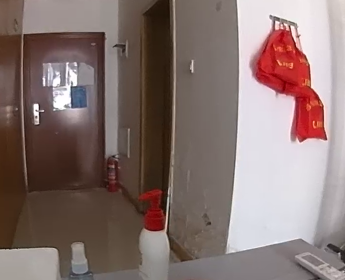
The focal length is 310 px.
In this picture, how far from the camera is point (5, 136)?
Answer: 2.18 m.
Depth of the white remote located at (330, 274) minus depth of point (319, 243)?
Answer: -1.33 m.
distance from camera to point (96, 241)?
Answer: 2.29 m.
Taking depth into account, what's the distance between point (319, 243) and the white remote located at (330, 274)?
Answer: 1.56 m.
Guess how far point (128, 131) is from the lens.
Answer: 3.40 m.
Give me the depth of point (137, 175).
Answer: 3.10 m.
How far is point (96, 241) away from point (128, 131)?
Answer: 1.44 m.
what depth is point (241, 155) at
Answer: 1.50 m.
